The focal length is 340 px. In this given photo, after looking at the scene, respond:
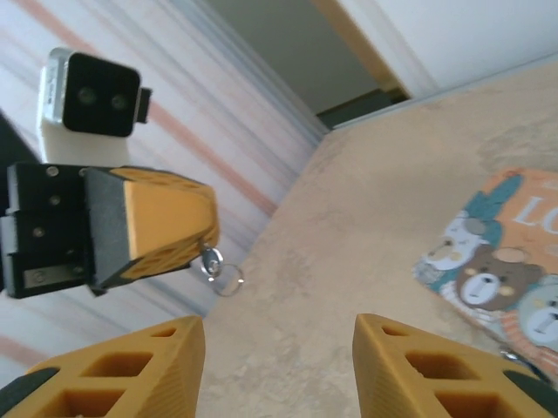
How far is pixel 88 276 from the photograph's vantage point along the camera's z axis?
0.18m

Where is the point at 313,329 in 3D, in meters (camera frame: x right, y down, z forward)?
(0.049, 0.165, 0.459)

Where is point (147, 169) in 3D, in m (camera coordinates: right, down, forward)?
(-0.076, -0.022, 0.202)

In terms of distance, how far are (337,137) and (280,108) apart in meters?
0.18

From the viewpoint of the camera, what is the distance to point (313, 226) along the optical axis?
63.5 centimetres

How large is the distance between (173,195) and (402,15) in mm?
641

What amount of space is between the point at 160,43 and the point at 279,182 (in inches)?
16.40

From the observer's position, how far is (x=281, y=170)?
0.89 meters

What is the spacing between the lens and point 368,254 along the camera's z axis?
473 mm

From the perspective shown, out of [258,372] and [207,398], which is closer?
[258,372]

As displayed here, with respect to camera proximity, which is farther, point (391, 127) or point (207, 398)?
point (391, 127)

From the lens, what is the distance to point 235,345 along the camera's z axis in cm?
57.3

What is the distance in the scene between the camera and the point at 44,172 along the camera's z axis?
170 millimetres

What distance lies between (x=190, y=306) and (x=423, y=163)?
1.864 ft

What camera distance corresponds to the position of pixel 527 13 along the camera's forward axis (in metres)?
0.51

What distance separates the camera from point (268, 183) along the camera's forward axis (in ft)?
2.86

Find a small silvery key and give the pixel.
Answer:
[212,259]

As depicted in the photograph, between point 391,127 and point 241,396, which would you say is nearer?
point 241,396
